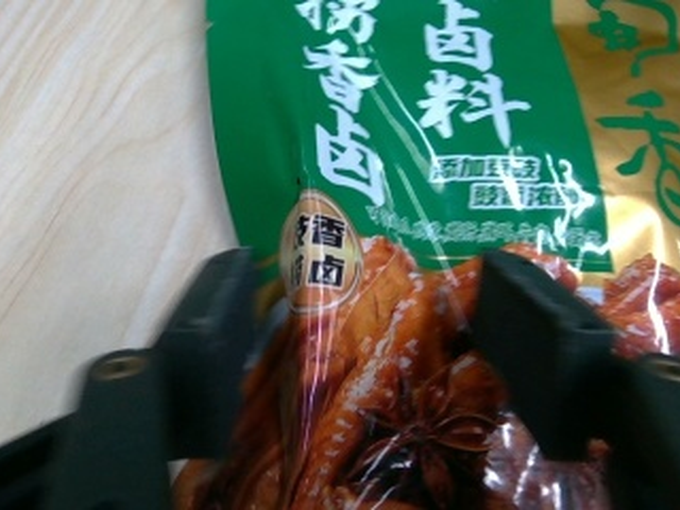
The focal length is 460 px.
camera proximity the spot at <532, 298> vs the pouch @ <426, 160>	The spot at <532, 298>.
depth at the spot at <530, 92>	12.7 cm.
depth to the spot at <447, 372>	8.5 cm.
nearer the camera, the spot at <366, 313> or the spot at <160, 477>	The spot at <160, 477>.
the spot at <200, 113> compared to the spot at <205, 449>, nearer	The spot at <205, 449>.
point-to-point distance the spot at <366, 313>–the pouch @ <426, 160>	4.4 cm.
